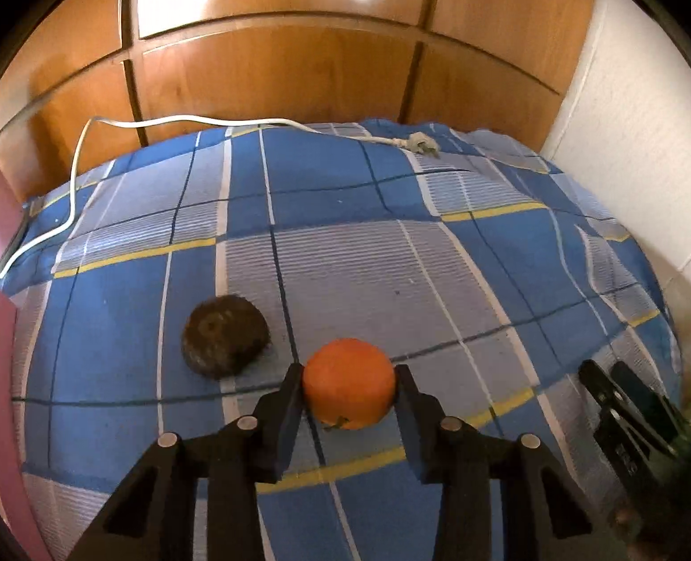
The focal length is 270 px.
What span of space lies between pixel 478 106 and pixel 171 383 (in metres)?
0.549

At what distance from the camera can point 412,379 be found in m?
0.099

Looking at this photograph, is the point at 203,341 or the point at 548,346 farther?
the point at 548,346

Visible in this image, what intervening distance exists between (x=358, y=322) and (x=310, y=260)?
5.3 cm

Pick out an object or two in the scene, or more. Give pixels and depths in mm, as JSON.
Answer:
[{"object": "orange", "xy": [348, 382], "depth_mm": 94}, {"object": "blue plaid bedspread", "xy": [349, 265], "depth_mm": 176}, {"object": "wood-panel wall", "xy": [278, 74], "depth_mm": 273}]

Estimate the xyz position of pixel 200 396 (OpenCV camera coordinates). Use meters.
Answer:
(-0.072, 0.056, 0.112)

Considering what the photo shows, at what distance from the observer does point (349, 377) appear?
9.5 centimetres

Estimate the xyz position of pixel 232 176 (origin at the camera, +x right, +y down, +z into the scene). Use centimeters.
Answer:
(-10.4, -9.8, 22.6)

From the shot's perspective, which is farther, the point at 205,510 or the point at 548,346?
the point at 548,346

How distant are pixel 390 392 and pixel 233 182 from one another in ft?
0.702

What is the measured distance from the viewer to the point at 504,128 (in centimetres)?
41.2

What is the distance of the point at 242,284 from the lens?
6.20 inches

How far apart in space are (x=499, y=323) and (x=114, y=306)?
257mm

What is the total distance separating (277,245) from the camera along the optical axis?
0.179 metres

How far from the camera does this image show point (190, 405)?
0.355 ft

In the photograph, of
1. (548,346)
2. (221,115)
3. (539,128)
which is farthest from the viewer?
(539,128)

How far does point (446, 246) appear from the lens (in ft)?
0.656

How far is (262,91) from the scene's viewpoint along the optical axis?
28.6cm
